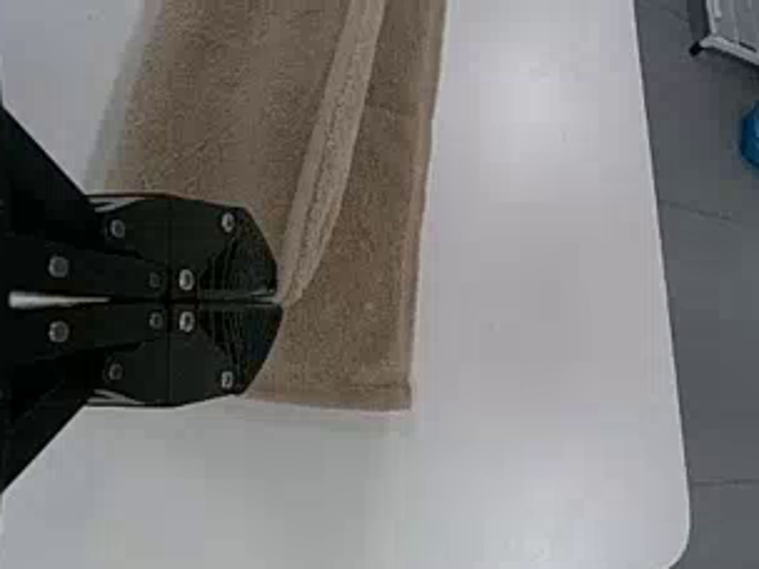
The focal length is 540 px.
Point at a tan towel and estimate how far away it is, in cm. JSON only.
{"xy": [280, 126], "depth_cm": 30.7}
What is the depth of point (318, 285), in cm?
30.4
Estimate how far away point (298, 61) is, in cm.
32.2
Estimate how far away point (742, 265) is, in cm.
176.9
